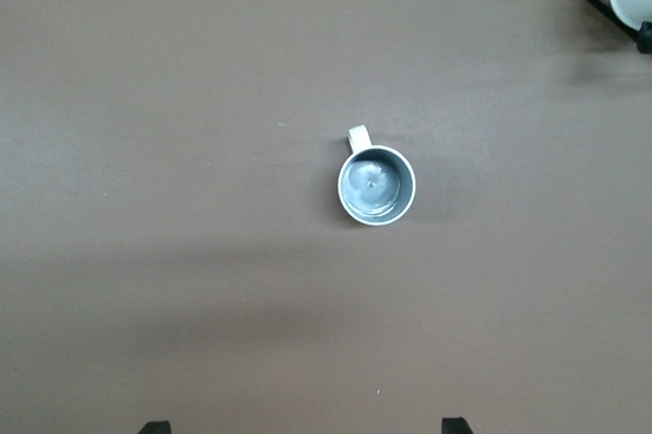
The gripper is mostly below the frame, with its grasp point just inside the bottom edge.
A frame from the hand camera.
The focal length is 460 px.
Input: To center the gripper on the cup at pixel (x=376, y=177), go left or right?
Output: Right for the cup at pixel (x=376, y=177).
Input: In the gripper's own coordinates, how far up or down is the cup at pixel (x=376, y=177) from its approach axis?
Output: You'd move 113 millimetres up.
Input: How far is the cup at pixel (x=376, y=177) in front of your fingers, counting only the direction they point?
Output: About 420 millimetres.
